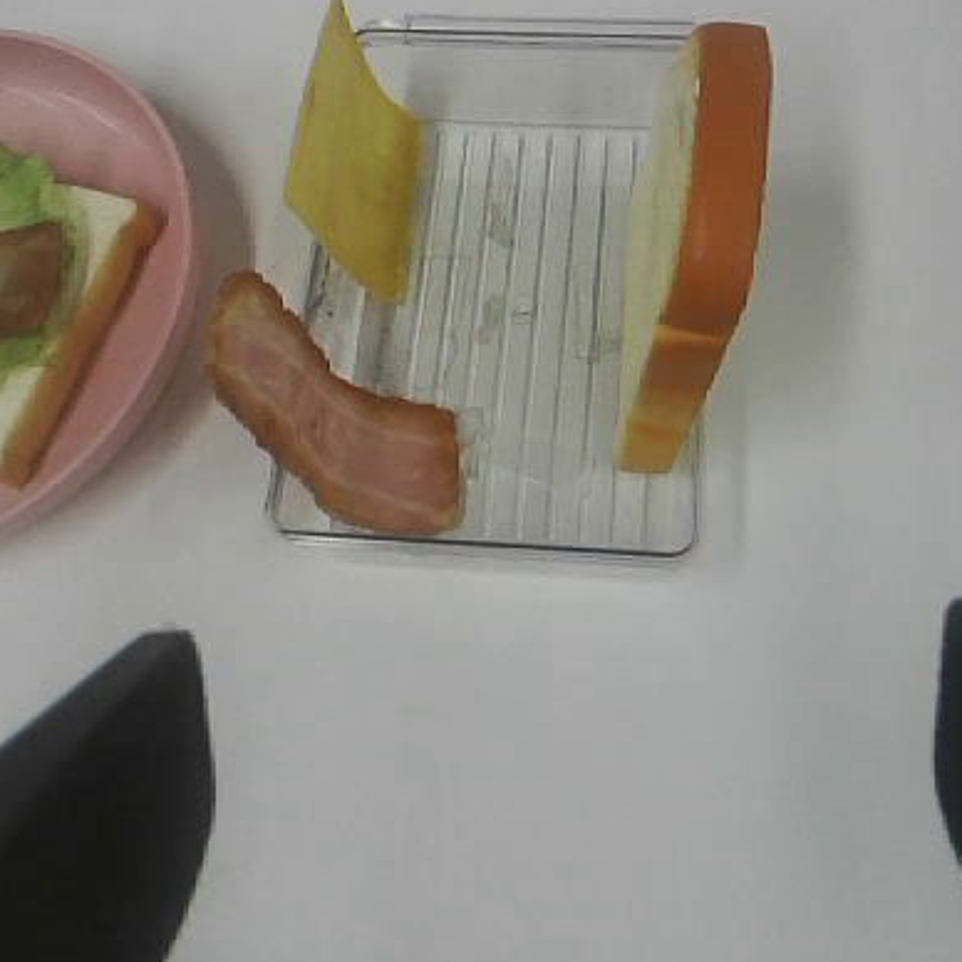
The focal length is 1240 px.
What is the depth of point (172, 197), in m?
0.463
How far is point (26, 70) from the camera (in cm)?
48.3
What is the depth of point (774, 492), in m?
0.421
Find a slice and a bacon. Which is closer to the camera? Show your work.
Slice: at (705, 169), depth ≈ 31.1 cm
Bacon: at (373, 454), depth ≈ 41.0 cm
Depths: 31.1 < 41.0
Closer: slice
